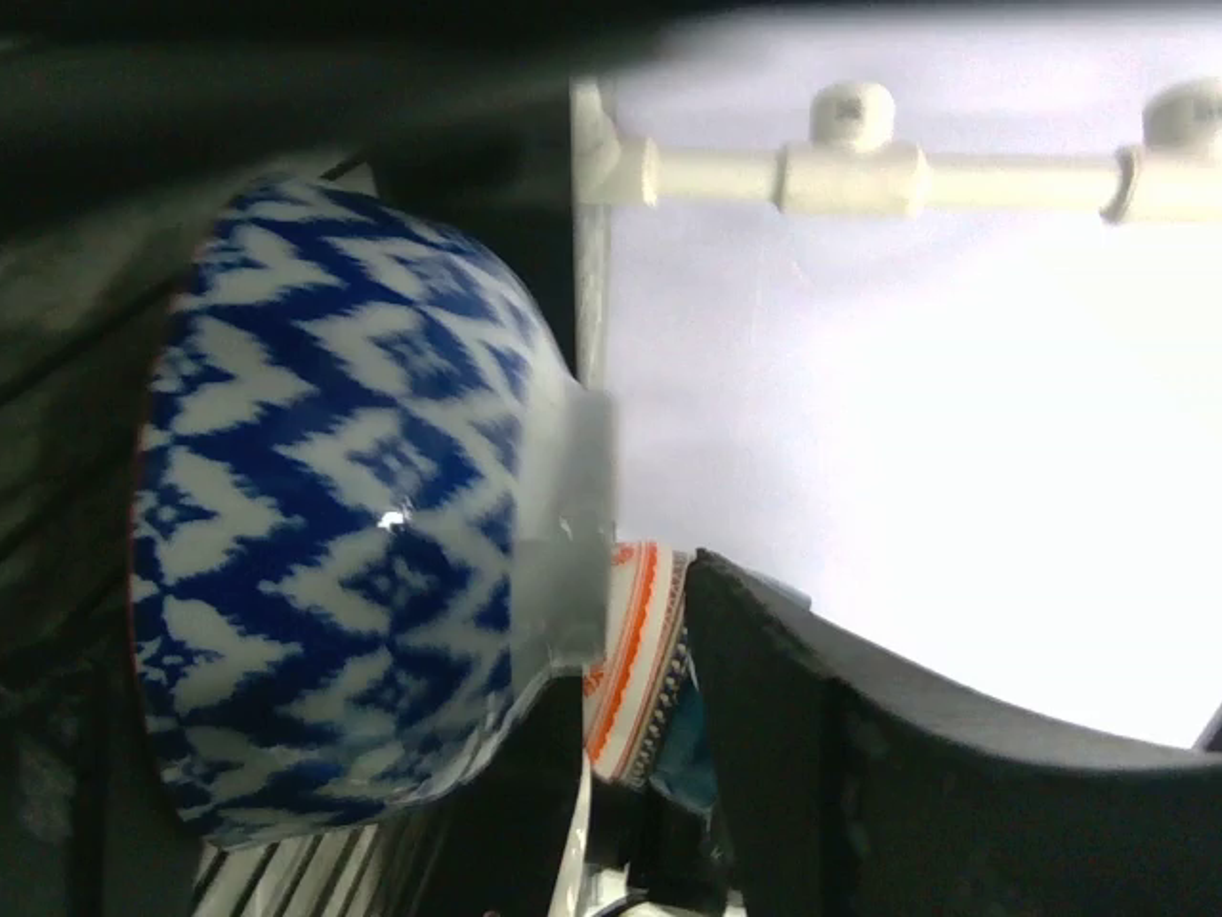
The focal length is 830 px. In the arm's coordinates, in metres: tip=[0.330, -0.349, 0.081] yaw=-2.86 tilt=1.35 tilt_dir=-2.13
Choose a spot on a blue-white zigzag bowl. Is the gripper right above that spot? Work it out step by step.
Blue-white zigzag bowl: pixel (371, 501)
Spot straight below the gripper: (144, 526)
Gap right in the picture ≈ -0.055 m (measured parallel to the ground, though from here the point appears right of the landing spot)
Gap up in the picture ≈ 0.023 m
Picture right, in the arm's axes = (cos(yaw), sin(yaw)) = (cos(-2.86), sin(-2.86)) = (-0.961, -0.278)
Picture up, in the arm's axes = (-sin(yaw), cos(yaw)) = (0.278, -0.961)
Move = gap right · picture right + gap up · picture up = -0.055 · (-0.961, -0.278) + 0.023 · (0.278, -0.961) = (0.059, -0.007) m
New position = tip + move = (0.330, -0.349) + (0.059, -0.007) = (0.389, -0.356) m
Length of the move = √(0.059² + (-0.007)²) = 0.059 m
Lined up (within 0.02 m)? 0.059 ≥ 0.02, so no
